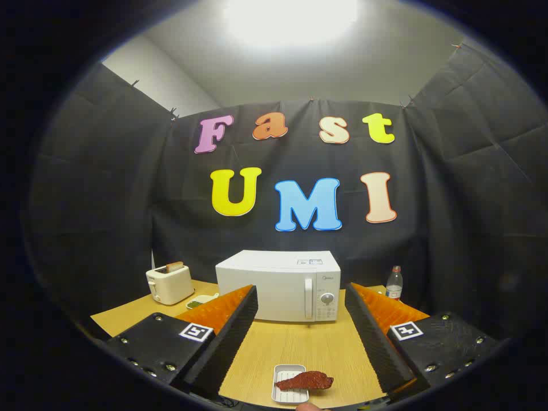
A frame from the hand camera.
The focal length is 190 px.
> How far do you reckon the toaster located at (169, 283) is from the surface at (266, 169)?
82.5 cm
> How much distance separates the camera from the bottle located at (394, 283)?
46.4 cm
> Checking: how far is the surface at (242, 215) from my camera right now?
101.9 cm
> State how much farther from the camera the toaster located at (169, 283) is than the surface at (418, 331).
56.8 cm
